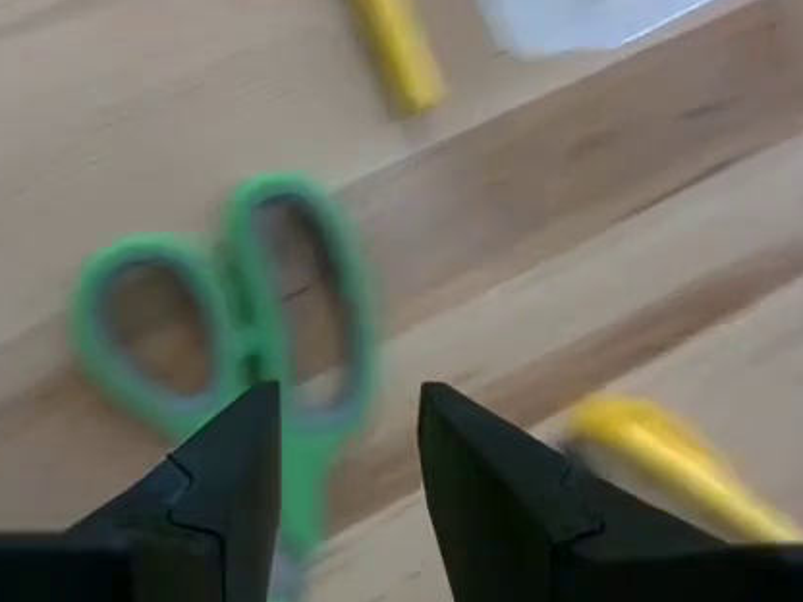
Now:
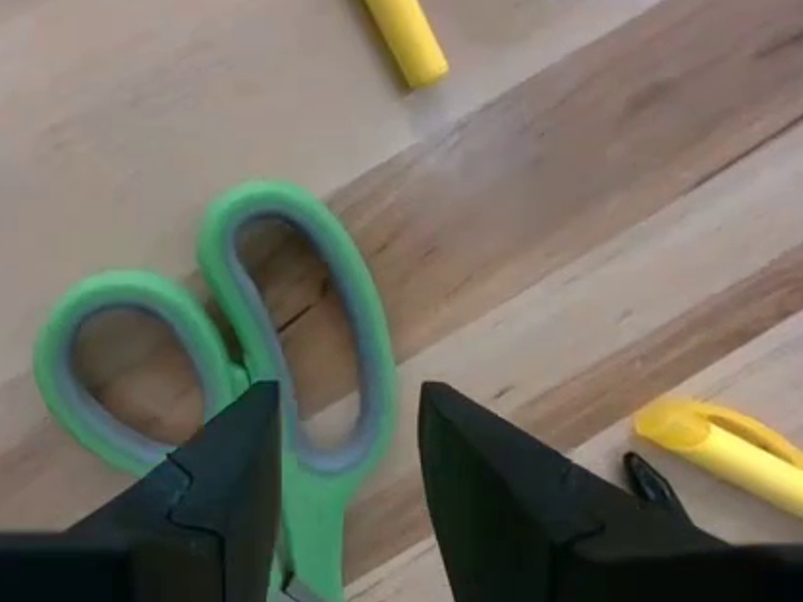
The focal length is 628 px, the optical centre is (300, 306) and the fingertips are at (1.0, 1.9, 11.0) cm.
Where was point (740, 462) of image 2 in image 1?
[660, 455]
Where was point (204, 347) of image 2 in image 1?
[216, 312]
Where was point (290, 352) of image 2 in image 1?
[292, 322]
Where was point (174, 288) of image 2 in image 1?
[201, 252]
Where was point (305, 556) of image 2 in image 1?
[293, 507]
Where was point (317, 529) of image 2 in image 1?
[305, 480]
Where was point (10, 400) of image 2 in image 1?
[46, 335]
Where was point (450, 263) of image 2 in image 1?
[428, 260]
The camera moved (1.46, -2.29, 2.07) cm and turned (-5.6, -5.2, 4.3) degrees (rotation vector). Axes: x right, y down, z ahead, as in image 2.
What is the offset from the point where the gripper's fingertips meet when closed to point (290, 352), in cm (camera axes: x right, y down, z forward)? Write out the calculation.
Same point in image 1: (292, 322)
Lens distortion: small
Without the rotation = (292, 322) rotated by (5.6, 5.2, -4.3) degrees = (348, 259)
Parallax in y = 259 − 352 = -93 px
Pixels from centre = 259 − 306 = -47 px
Depth = (focal length × move down − pixels from centre × move ahead) / parallax = (628 × (-2.29) − (-47) × 2.07) / (-93) = (-1438.12 − (-97.29)) / (-93) = -1340.83 / (-93) = 14.4 cm
Right of the camera = (x − centre x) × depth / focal length = (290 − 300) × 14.4 / 628 = -0.2 cm
Down from the camera = (y − centre y) × depth / focal length = (352 − 306) × 14.4 / 628 = 1.1 cm
Offset = (right, down, depth) − fingertips = (-0.2, 1.1, 14.4) − (1.0, 1.9, 11.0) = (-1.2, -0.8, 3.4) cm
Between the fingers? no
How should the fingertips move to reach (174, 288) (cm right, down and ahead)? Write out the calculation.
Same point in image 1: (201, 252)
Lens distortion: small
Without the rotation = (201, 252) rotated by (5.6, 5.2, -4.3) degrees = (252, 196)
Parallax in y = 196 − 288 = -92 px
Pixels from centre = 196 − 306 = -110 px
Depth = (focal length × move down − pixels from centre × move ahead) / parallax = (628 × (-2.29) − (-110) × 2.07) / (-92) = (-1438.12 − (-227.7)) / (-92) = -1210.42 / (-92) = 13.2 cm
Right of the camera = (x − centre x) × depth / focal length = (174 − 300) × 13.2 / 628 = -2.6 cm
Down from the camera = (y − centre y) × depth / focal length = (288 − 306) × 13.2 / 628 = -0.4 cm
Offset = (right, down, depth) − fingertips = (-2.6, -0.4, 13.2) − (1.0, 1.9, 11.0) = (-3.6, -2.3, 2.2) cm
Between the fingers? no
